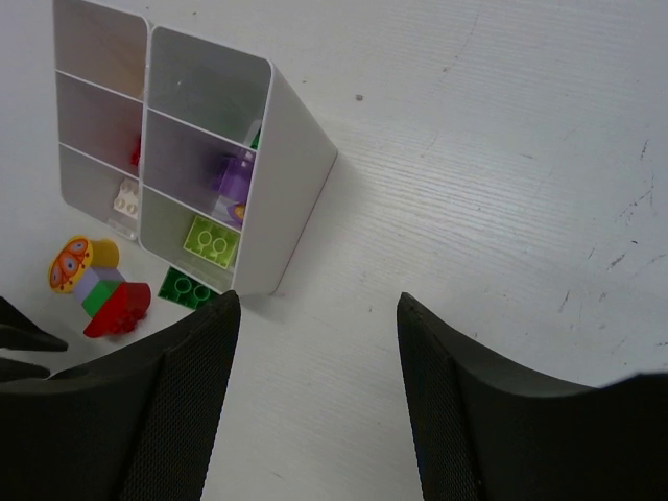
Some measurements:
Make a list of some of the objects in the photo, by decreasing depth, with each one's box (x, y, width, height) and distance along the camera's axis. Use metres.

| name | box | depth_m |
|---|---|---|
| white toy brick | [114, 178, 26, 42] | 0.386 |
| yellow toy block | [49, 236, 70, 57] | 0.386 |
| purple toy block | [73, 267, 52, 36] | 0.381 |
| green toy block | [82, 281, 39, 36] | 0.375 |
| red toy block | [84, 282, 67, 56] | 0.369 |
| green toy block | [184, 216, 56, 53] | 0.353 |
| green toy block | [158, 267, 60, 43] | 0.339 |
| white divided storage bin | [54, 0, 283, 294] | 0.277 |

